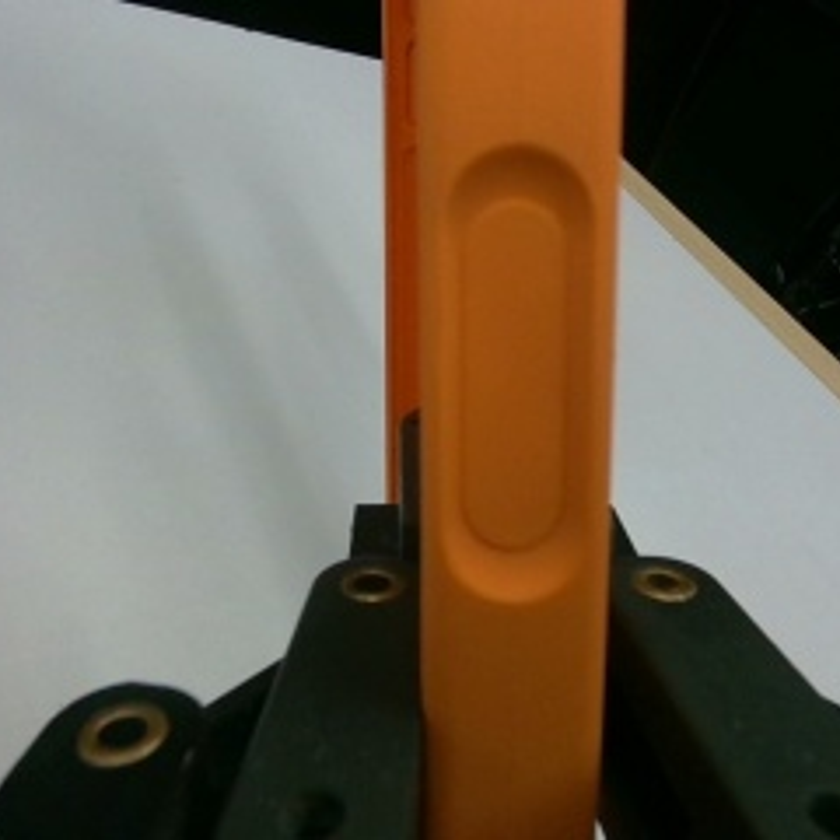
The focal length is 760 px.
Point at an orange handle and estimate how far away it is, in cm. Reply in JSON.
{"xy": [519, 57], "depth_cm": 4.6}
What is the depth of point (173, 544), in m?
0.207
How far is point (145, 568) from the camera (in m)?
0.198
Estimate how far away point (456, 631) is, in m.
0.054
